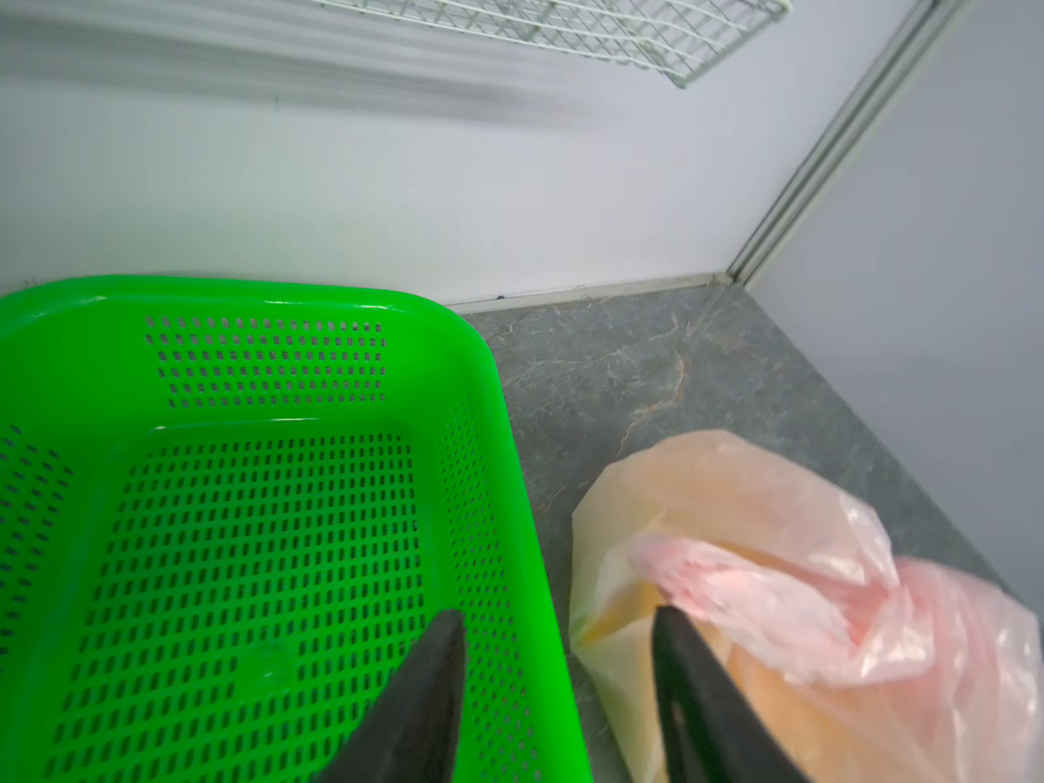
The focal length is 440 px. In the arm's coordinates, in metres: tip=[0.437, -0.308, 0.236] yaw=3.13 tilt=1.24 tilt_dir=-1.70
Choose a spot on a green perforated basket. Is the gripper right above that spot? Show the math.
Green perforated basket: pixel (219, 482)
Spot straight below the gripper: (430, 748)
Gap right in the picture ≈ -0.160 m
Gap up in the picture ≈ 0.127 m
Picture right, in the arm's axes = (cos(yaw), sin(yaw)) = (cos(3.13), sin(3.13)) = (-1.000, 0.012)
Picture up, in the arm's axes = (-sin(yaw), cos(yaw)) = (-0.012, -1.000)
Move = gap right × picture right + gap up × picture up = -0.160 × (-1.000, 0.012) + 0.127 × (-0.012, -1.000) = (0.158, -0.129) m
Goal = tip + move = (0.437, -0.308) + (0.158, -0.129) = (0.595, -0.437) m
Length of the move = √(0.158² + (-0.129)²) = 0.204 m
Lined up (within 0.02 m)? 0.204 ≥ 0.02, so no
